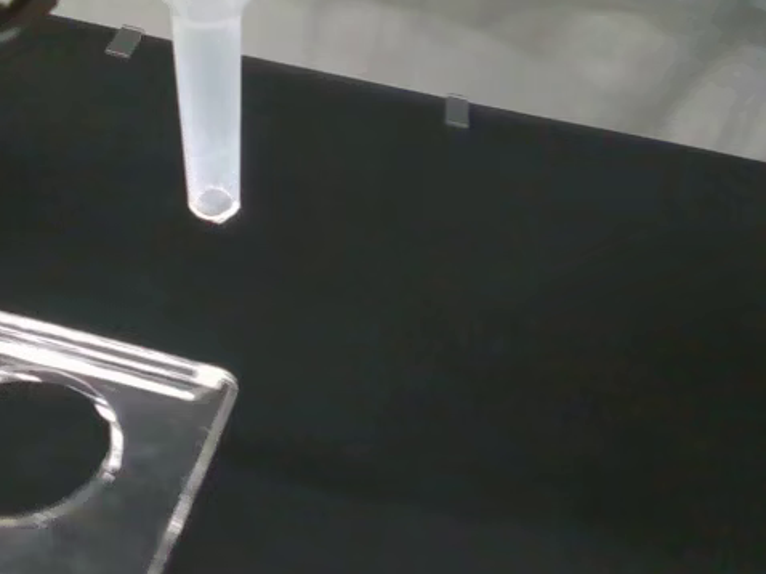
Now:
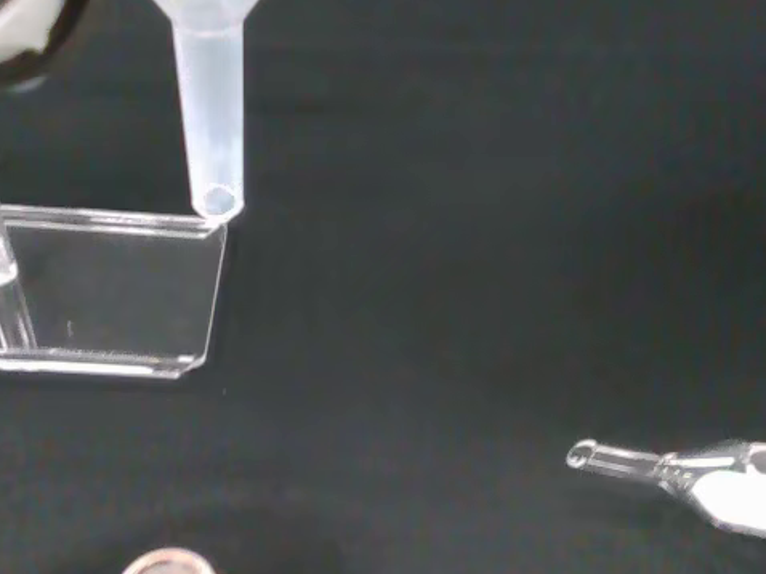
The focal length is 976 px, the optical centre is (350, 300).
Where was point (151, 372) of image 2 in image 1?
out of view
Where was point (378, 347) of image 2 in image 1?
out of view
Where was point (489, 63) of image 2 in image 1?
[569, 450]
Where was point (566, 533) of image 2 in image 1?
out of view
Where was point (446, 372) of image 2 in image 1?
out of view
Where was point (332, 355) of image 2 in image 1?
out of view
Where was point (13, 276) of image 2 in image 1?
out of view
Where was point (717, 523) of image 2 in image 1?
out of view
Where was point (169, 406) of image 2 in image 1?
out of view
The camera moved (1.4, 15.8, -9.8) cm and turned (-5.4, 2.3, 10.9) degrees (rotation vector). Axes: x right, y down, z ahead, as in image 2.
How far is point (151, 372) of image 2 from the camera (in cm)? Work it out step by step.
In image 1: out of view, so can't triangulate
Depth by eye ≈ 42.4 cm
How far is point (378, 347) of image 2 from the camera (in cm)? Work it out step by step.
In image 1: out of view, so can't triangulate
Depth by eye ≈ 44.4 cm
